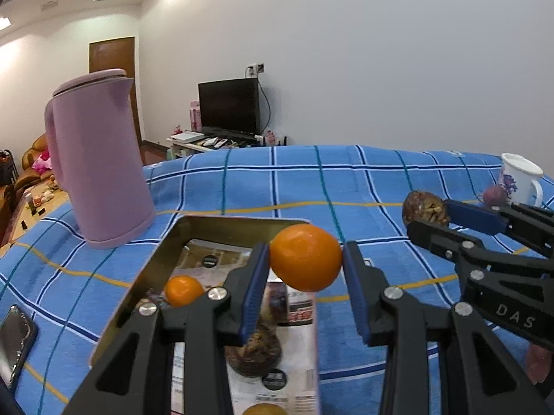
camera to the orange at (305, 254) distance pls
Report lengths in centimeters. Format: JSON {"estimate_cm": 11.3}
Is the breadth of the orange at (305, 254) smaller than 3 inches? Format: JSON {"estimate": true}
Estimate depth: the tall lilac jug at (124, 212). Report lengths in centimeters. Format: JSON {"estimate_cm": 24.8}
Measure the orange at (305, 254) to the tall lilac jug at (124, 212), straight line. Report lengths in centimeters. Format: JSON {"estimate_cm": 27.4}
